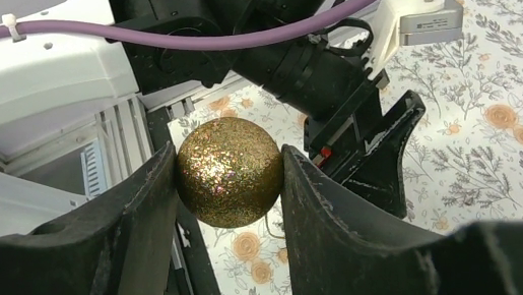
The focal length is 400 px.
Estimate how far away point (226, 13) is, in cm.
28.1
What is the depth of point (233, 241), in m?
0.56
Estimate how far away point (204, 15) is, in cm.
25.2
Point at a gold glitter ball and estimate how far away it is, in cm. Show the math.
Location: (231, 175)
Endpoints: (230, 116), (230, 228)
Size in the image = 228 - 116 = 112 px
Real size ≈ 3.7 cm
Depth = focal length * real size / size in the image = 400 * 3.7 / 112 = 13.2 cm
